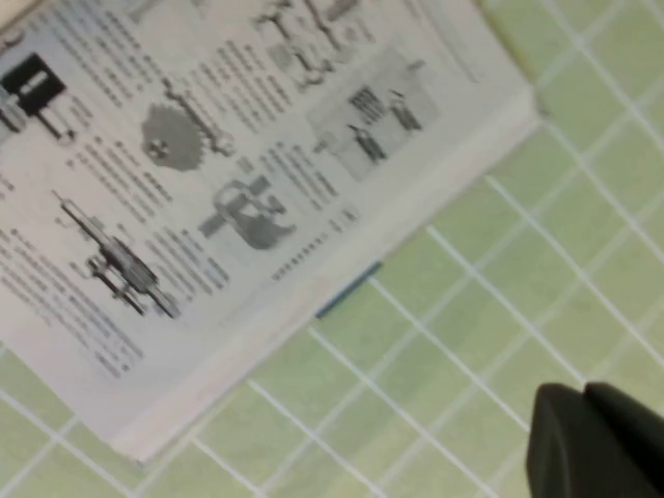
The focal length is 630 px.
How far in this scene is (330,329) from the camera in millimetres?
327

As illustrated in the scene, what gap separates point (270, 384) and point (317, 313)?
0.145 feet

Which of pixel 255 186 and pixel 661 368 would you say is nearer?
pixel 255 186

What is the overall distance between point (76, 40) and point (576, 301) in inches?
11.06

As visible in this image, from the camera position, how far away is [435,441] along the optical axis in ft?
1.12

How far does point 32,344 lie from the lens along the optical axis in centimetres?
29.1

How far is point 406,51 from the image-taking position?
305 millimetres

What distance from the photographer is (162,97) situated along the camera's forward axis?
283 millimetres

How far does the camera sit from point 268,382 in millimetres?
325

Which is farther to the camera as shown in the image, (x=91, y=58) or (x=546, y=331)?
(x=546, y=331)

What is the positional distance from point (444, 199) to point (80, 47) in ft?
0.61

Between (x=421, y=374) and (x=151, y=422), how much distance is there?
14.0 cm

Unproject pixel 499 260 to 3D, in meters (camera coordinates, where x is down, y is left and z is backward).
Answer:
(-0.001, -0.091, -0.338)

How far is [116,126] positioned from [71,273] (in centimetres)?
7.0

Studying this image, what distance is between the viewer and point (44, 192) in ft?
0.91

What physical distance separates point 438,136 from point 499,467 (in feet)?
0.60

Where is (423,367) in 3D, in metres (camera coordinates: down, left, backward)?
(0.057, -0.050, -0.338)

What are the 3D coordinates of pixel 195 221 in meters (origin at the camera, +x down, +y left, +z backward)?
(-0.019, 0.063, -0.296)

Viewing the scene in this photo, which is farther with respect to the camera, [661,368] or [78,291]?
[661,368]

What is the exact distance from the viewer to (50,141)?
276 millimetres

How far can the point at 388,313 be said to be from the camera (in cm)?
33.2
